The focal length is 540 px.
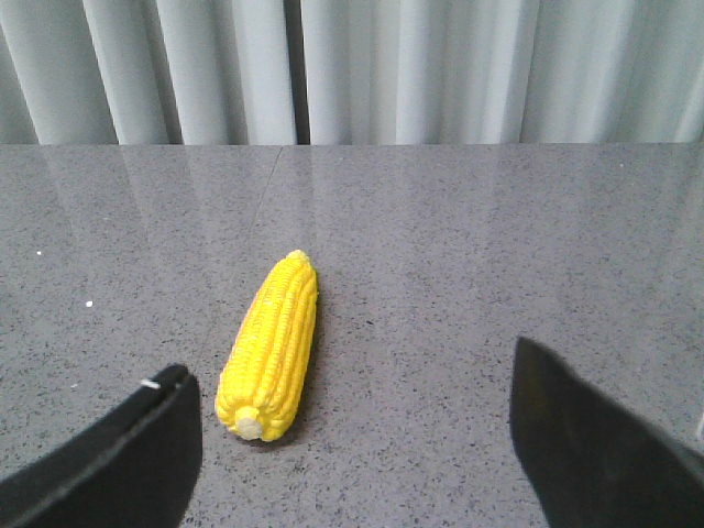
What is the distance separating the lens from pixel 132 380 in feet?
1.23

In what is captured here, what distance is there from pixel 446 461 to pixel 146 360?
0.22m

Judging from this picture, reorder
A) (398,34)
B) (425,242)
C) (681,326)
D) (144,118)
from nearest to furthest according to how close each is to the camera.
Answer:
(681,326), (425,242), (398,34), (144,118)

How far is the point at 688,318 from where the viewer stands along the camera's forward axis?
1.370 feet

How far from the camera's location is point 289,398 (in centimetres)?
31.8

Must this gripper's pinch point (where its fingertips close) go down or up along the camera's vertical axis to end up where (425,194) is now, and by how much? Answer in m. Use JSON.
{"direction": "up", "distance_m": 0.095}

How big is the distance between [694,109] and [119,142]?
74.7cm

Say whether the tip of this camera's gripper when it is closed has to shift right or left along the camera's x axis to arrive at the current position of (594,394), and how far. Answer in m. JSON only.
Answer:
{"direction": "right", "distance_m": 0.039}

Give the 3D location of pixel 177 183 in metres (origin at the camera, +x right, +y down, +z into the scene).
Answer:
(-0.200, -0.080, 0.635)

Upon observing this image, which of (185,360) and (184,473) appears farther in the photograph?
(185,360)

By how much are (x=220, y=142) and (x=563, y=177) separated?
0.45 metres

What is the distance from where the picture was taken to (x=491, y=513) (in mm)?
291

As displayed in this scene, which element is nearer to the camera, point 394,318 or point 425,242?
point 394,318

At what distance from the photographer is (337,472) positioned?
0.31m

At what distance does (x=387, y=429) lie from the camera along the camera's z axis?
1.105 ft

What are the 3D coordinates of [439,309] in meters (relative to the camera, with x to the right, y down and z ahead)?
(0.073, 0.047, 0.432)

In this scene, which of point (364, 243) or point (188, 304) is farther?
point (364, 243)

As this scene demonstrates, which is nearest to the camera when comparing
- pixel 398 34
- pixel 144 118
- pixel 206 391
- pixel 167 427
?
pixel 167 427

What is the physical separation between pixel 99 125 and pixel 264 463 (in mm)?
594

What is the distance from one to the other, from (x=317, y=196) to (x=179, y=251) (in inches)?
6.46

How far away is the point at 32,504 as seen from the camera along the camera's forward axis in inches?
2.63

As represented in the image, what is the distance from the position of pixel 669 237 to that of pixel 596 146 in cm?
21.8

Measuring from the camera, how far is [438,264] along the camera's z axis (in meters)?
0.48

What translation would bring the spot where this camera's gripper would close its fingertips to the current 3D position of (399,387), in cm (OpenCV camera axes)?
(3.2, 6.0, 24.8)

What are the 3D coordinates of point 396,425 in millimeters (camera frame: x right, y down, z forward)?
(30, 109, 340)

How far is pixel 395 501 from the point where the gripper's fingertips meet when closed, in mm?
210

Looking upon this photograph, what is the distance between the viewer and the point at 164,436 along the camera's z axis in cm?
9.6
